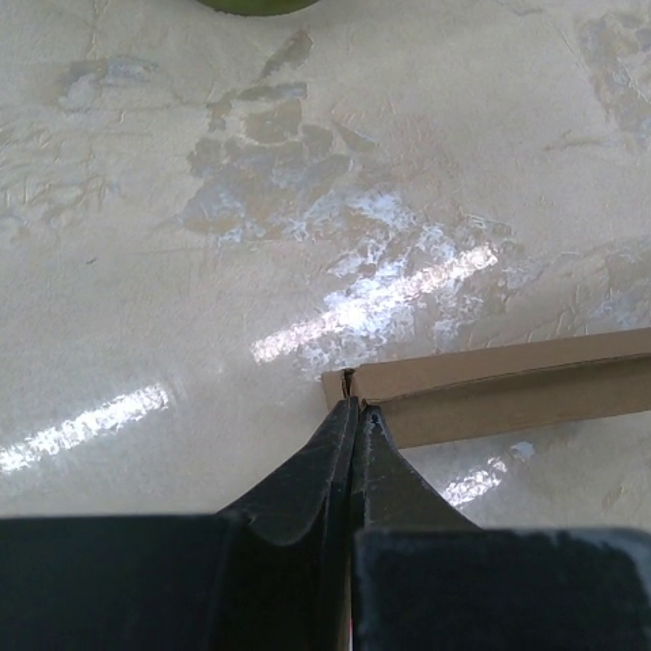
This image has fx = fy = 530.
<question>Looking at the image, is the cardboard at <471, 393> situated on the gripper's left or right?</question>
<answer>Right, I think.</answer>
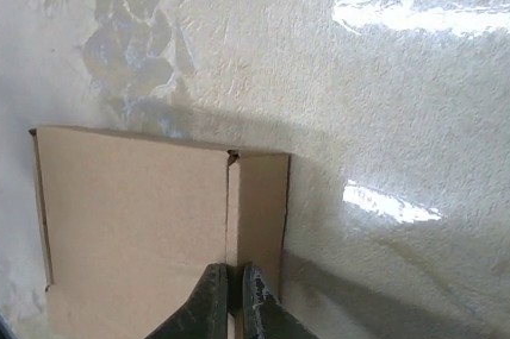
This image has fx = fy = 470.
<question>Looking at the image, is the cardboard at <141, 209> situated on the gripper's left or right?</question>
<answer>Left, I think.</answer>
